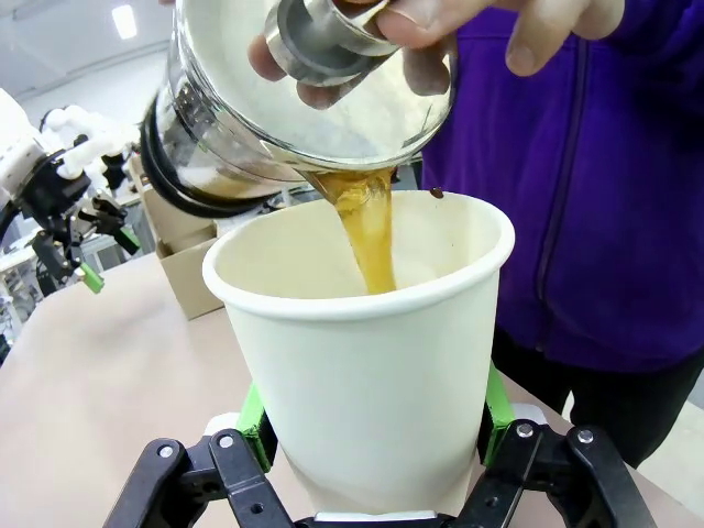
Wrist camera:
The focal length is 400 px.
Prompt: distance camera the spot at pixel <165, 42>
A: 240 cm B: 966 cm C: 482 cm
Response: C

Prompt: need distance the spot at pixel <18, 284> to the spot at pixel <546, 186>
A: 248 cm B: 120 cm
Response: A

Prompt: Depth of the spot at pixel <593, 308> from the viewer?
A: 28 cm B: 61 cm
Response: A

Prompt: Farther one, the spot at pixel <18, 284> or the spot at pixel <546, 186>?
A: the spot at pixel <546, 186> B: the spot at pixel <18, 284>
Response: B

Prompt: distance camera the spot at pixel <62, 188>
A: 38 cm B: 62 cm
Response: A

